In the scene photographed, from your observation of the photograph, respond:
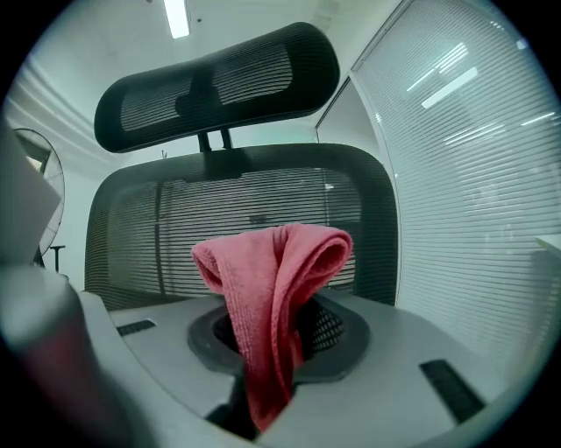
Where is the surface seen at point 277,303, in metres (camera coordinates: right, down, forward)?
(-0.002, 0.044, 0.065)

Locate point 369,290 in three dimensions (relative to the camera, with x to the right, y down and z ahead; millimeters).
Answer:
(103, 80, 128)

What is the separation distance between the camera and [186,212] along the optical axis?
6.26 inches

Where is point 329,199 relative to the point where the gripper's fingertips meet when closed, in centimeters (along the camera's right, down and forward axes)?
(6.8, -8.1, 5.5)

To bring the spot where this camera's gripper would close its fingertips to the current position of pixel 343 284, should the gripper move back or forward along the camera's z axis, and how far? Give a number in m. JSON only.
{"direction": "forward", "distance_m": 0.032}

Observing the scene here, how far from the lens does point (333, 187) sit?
6.47 inches

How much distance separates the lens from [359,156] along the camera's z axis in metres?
0.166

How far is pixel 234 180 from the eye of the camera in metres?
0.172

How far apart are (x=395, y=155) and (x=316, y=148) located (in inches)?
33.30

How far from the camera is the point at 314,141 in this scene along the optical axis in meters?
1.608

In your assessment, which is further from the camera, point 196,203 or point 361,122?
point 361,122

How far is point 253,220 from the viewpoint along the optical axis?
162mm

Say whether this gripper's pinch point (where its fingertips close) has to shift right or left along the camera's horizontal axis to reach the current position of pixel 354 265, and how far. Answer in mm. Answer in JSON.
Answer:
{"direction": "right", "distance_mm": 94}

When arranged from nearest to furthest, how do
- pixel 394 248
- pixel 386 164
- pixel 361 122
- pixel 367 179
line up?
pixel 394 248 < pixel 367 179 < pixel 386 164 < pixel 361 122

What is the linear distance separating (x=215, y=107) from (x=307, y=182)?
163mm

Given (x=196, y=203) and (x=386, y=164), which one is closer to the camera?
(x=196, y=203)

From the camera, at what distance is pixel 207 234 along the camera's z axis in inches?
6.19

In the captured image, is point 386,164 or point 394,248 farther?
point 386,164

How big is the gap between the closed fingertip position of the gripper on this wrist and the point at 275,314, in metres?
0.043

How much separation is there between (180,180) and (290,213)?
17.6cm

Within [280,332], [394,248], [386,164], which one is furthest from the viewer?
[386,164]

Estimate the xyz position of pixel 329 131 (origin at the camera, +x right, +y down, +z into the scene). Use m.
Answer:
(0.584, -1.113, 1.387)

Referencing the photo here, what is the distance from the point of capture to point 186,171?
174 millimetres

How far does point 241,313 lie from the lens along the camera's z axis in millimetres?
61

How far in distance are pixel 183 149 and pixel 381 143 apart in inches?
80.31

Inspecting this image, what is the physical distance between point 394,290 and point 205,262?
195 millimetres

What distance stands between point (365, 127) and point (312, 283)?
1.393m
